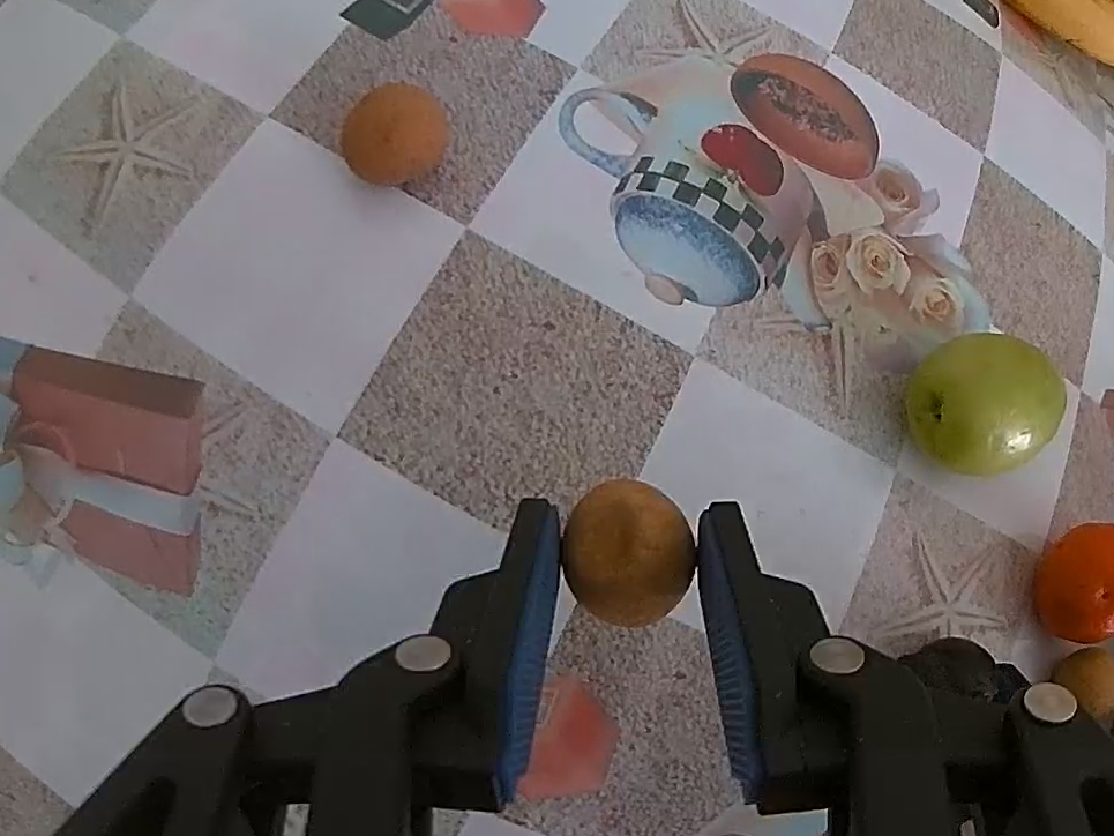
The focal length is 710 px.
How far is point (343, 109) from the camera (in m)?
0.178
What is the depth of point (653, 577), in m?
0.115
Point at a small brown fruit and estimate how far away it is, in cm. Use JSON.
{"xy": [629, 550], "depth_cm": 11.5}
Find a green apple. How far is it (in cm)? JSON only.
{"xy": [988, 398], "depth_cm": 16.2}
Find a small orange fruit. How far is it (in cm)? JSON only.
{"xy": [1091, 576], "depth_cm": 16.4}
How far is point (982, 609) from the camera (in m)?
0.180
